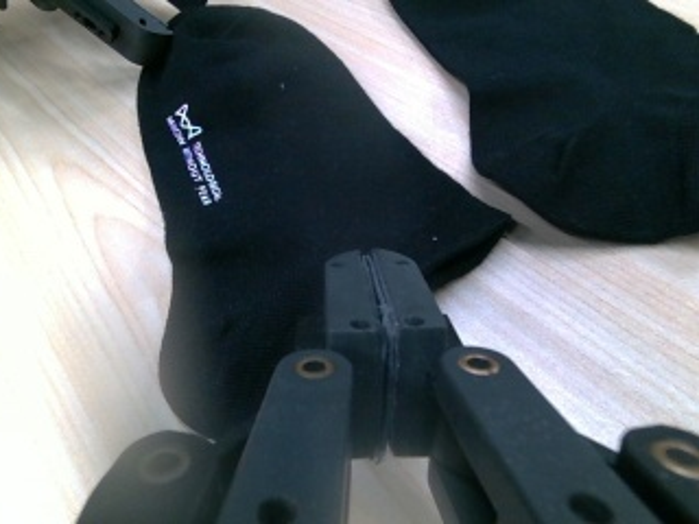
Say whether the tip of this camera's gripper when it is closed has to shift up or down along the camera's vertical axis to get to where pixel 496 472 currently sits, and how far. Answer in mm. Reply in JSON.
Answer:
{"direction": "down", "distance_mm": 17}

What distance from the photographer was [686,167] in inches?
5.47

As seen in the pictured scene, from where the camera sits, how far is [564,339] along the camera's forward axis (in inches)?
4.81

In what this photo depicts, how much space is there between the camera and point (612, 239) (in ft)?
0.438

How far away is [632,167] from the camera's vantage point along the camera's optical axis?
142mm

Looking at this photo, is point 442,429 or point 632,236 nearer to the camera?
point 442,429

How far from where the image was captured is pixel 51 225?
165mm

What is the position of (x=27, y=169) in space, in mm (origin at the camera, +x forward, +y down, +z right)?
(181, -37, -128)

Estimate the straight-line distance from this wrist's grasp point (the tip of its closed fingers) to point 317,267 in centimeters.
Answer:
1.5

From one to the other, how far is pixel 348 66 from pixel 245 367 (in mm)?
132

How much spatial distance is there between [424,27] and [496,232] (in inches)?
4.02

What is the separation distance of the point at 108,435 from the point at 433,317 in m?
0.098

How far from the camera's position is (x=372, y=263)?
10.0 centimetres

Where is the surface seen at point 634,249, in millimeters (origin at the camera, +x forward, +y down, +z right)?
(132, -3, 77)

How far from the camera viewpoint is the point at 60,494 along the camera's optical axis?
118mm

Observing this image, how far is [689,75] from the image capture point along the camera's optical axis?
0.516 feet

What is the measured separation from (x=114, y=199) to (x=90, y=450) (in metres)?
0.087

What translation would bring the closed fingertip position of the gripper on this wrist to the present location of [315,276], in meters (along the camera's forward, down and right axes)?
(0.007, -0.003, -0.011)

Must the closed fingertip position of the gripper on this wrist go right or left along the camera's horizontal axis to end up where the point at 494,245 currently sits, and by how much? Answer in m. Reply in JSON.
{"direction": "right", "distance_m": 0.036}

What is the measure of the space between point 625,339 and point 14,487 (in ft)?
0.532

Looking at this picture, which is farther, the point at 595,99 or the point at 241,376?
the point at 595,99

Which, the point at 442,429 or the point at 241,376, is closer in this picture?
the point at 442,429

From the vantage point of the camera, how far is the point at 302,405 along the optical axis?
60 millimetres

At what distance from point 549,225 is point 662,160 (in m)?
0.039

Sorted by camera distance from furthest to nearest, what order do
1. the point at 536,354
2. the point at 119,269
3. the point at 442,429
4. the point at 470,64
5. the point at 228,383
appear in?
1. the point at 470,64
2. the point at 119,269
3. the point at 536,354
4. the point at 228,383
5. the point at 442,429

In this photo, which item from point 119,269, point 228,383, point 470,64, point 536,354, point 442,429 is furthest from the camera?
point 470,64

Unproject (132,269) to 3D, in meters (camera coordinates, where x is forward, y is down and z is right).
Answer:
(0.150, 0.002, -0.071)
